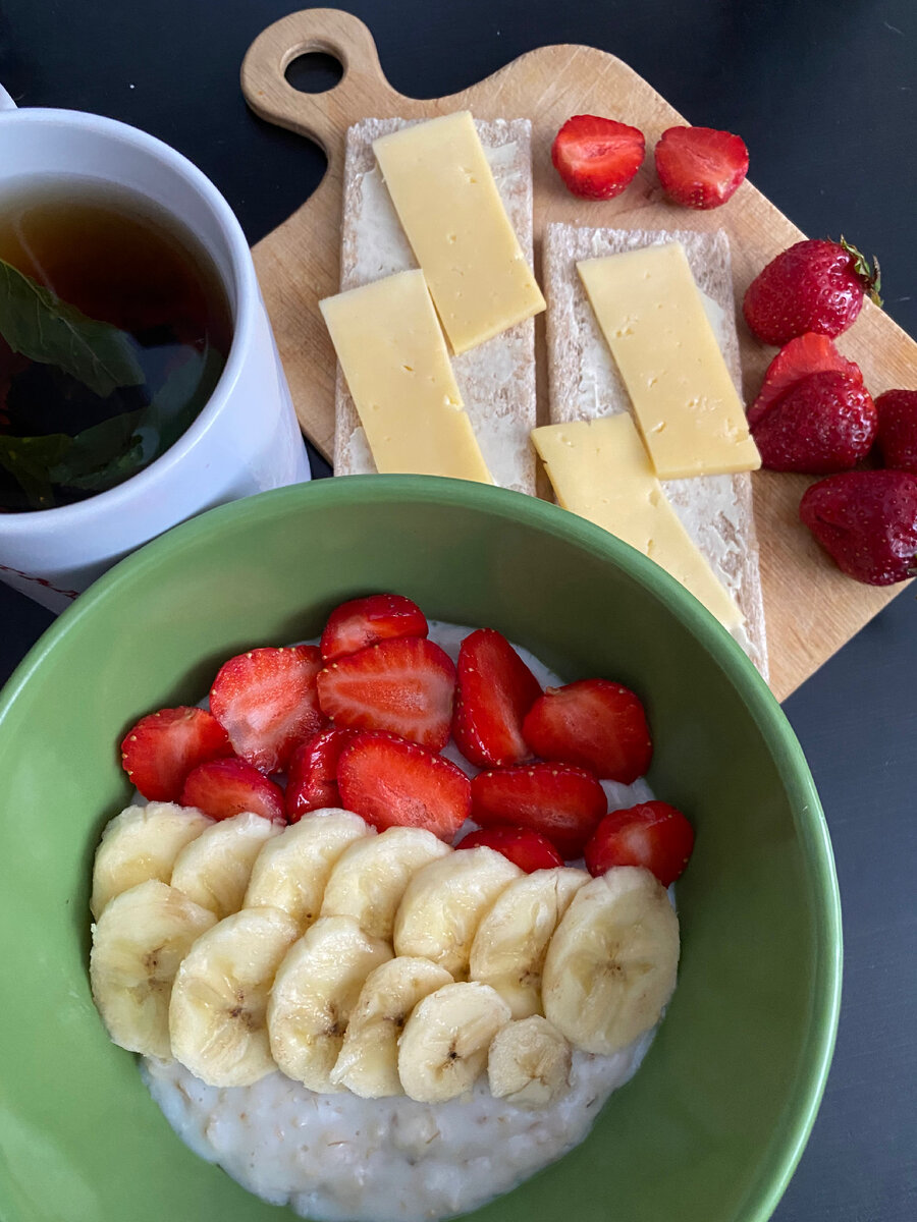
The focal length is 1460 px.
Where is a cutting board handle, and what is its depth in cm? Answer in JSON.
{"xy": [317, 105], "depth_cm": 41.7}
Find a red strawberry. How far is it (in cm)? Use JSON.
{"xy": [392, 690], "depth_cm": 34.2}
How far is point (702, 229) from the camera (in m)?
0.411
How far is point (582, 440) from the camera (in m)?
0.386
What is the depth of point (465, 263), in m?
0.398
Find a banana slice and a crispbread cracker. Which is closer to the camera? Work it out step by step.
Banana slice: at (612, 960), depth ≈ 31.6 cm
Crispbread cracker: at (609, 393), depth ≈ 39.6 cm
Depths: 31.6 < 39.6
Closer to the camera: banana slice
